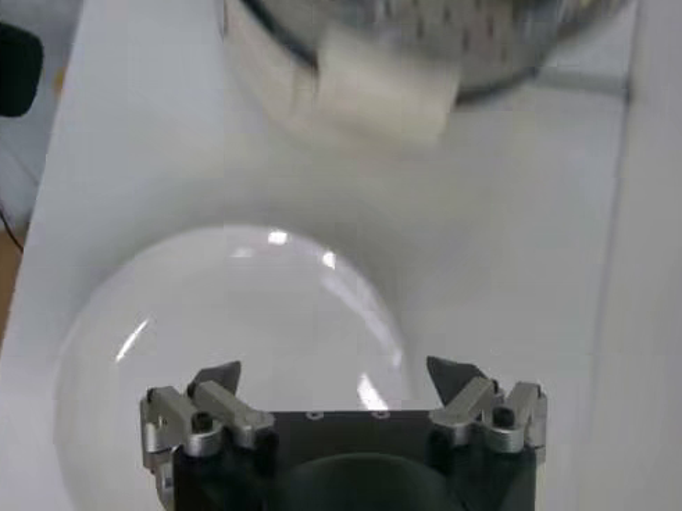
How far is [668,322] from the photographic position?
0.46 metres

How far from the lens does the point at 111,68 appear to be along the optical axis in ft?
1.36

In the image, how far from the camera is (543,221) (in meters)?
0.52

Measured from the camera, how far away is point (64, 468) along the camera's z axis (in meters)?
0.37

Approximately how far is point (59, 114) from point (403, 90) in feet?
1.05

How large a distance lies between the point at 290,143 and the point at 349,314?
0.18 m

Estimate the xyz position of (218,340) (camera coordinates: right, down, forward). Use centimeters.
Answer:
(-11.3, 7.9, 41.5)

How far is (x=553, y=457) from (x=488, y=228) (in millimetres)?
259

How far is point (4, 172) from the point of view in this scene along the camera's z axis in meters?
0.81

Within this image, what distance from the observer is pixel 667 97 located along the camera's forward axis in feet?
1.68

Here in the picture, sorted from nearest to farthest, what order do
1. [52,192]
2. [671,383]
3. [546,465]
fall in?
1. [52,192]
2. [671,383]
3. [546,465]

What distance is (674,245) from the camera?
46.8cm

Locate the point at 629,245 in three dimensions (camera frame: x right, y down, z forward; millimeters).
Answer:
(317, -11, 518)

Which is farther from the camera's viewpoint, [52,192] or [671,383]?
[671,383]

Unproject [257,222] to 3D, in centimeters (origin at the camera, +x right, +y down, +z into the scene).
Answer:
(-8.1, -3.1, 43.8)

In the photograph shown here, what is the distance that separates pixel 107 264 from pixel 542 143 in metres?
0.47

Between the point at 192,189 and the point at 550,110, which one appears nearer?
the point at 192,189

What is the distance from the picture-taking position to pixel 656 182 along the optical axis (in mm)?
502

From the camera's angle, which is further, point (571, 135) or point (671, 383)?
point (571, 135)

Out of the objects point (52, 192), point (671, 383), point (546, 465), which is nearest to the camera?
point (52, 192)

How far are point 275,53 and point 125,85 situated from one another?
7.34 inches

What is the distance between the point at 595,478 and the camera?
1.631 ft

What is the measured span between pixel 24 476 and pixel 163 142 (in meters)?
0.32
